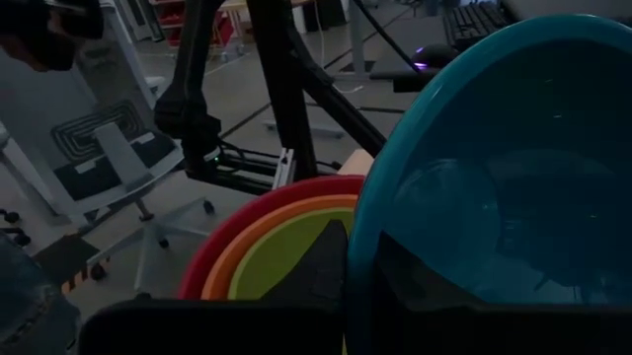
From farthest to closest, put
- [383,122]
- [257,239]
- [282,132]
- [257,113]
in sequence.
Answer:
[257,113] > [383,122] > [282,132] > [257,239]

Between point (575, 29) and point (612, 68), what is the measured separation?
1.12 inches

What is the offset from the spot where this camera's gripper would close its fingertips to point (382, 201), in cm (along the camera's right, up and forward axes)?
(0.6, 1.3, -2.7)

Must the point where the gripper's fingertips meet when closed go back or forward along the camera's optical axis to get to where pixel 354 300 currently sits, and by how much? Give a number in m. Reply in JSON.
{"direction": "back", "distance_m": 0.030}

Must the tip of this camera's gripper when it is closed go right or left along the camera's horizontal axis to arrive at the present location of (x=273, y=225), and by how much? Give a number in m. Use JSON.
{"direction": "left", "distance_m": 0.056}

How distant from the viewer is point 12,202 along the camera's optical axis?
2.374 meters

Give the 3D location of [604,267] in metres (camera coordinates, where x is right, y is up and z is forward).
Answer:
(0.119, -0.037, 0.131)

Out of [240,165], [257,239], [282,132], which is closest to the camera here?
[257,239]

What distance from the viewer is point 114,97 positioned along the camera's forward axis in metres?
1.184

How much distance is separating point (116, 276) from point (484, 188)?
1892mm

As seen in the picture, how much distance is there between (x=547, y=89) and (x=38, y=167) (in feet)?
4.738

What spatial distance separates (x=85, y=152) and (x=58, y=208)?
0.234 m

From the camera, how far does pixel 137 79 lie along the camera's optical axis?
4.105 feet

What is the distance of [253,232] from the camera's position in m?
0.315

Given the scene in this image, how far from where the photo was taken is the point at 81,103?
1116mm

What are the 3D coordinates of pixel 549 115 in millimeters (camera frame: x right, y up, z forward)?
(89, 24, 121)

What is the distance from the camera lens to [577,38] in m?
0.094

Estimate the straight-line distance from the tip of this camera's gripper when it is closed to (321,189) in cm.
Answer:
23.9

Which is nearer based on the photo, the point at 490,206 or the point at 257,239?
the point at 490,206

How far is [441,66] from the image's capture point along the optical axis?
0.689 m

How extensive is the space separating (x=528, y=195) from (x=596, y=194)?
2.7cm

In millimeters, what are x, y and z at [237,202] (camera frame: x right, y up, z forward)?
(-480, -143, 1917)

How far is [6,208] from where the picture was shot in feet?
7.580

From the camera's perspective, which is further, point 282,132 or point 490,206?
point 282,132

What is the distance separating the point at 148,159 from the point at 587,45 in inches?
54.95

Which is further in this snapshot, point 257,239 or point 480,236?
point 257,239

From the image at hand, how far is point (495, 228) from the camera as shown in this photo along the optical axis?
133 millimetres
